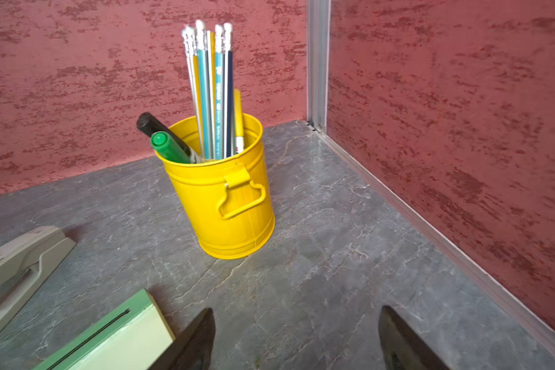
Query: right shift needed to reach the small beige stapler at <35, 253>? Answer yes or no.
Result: no
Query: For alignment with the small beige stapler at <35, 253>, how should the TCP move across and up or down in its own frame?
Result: Left 0.261 metres / down 0.062 metres.
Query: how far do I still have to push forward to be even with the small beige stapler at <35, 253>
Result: 0.111 metres.
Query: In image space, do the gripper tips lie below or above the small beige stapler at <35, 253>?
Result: Below.
